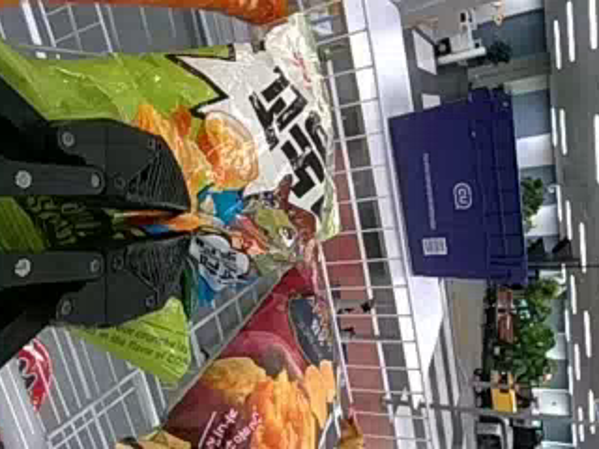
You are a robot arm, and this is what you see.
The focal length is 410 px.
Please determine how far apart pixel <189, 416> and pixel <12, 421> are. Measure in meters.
0.08 meters
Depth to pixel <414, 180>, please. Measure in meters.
The depth is 1.16 meters.
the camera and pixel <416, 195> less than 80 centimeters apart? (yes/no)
No.
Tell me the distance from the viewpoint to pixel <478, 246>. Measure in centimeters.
About 112 centimeters.
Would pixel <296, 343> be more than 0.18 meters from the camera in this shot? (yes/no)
Yes.
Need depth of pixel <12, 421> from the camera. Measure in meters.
Pixel <12, 421> sits about 0.17 meters away.
